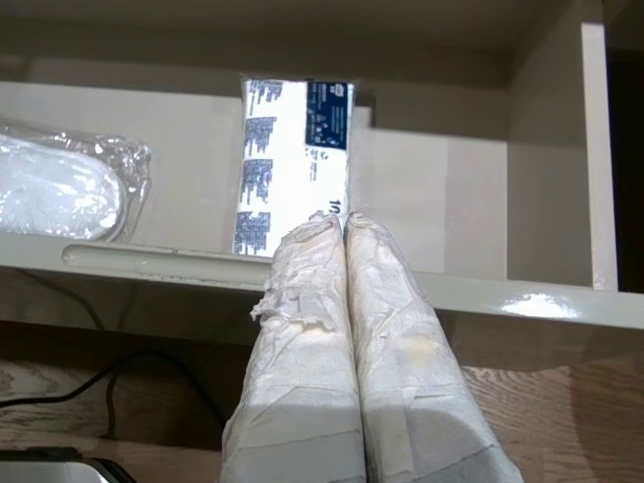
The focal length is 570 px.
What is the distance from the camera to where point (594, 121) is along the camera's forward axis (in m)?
0.397

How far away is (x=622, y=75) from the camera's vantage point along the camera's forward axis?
105.1 cm

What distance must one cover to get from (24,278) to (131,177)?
217mm

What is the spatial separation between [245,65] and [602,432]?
2.389ft

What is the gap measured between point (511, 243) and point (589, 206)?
0.442 feet

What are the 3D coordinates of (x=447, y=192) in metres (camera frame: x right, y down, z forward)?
(0.114, -0.045, 0.535)

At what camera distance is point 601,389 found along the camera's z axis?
2.849 feet

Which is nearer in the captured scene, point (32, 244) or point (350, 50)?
point (32, 244)

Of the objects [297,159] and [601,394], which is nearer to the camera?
[297,159]

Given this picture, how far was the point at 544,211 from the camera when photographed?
0.455m

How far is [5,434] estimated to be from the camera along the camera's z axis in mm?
806

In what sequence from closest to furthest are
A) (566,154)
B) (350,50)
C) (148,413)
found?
(566,154)
(350,50)
(148,413)

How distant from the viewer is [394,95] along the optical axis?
564 mm

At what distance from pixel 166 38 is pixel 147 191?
166mm

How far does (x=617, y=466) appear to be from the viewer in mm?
838

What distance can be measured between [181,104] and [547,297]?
0.394m

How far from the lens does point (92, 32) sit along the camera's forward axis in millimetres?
573

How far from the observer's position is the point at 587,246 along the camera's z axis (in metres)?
0.381

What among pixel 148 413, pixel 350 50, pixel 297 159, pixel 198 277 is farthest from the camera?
pixel 148 413

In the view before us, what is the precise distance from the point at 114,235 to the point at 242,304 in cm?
22.6

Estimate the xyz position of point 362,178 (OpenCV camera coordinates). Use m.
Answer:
(0.036, -0.058, 0.538)

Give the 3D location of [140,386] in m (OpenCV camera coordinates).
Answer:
(-0.277, 0.220, 0.838)

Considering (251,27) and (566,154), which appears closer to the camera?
(566,154)
